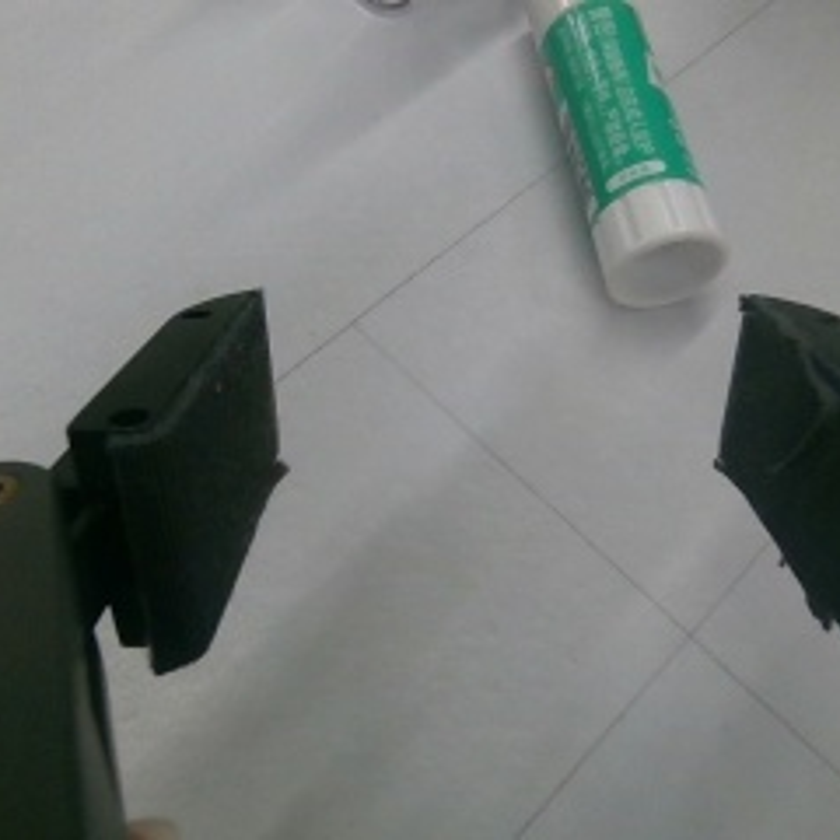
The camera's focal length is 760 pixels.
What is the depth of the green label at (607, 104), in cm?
15.9
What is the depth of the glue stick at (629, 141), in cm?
16.0
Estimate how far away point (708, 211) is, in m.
0.152
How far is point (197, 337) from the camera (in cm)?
9.7
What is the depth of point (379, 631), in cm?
13.7
